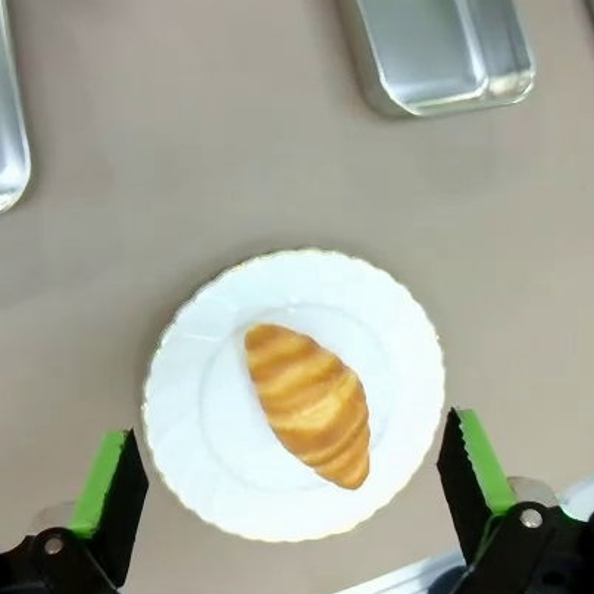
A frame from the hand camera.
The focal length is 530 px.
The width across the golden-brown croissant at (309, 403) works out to 7 centimetres.
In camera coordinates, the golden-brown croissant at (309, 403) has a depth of 34 centimetres.
